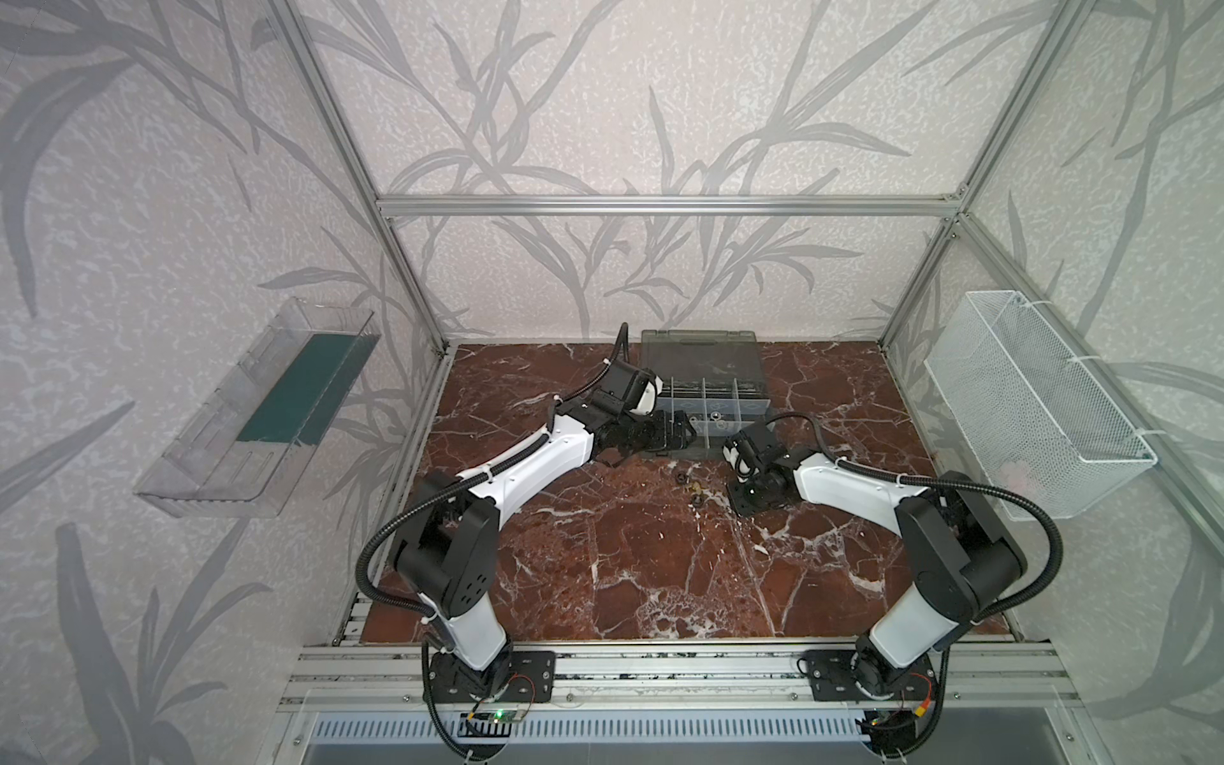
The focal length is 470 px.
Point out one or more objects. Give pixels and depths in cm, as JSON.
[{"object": "aluminium back crossbar", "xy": [684, 206], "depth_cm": 99.0}, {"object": "white wire mesh basket", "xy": [1063, 456], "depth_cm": 61.4}, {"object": "aluminium frame post", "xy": [916, 285], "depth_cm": 111.4}]
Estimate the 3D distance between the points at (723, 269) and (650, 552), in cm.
66.3
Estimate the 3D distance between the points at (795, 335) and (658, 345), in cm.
38.2
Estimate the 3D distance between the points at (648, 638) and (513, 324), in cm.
81.6
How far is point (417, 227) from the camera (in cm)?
101.9
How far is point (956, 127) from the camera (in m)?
0.875
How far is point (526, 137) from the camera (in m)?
0.888
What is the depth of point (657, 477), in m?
0.992
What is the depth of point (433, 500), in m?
0.450
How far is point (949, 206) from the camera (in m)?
0.964
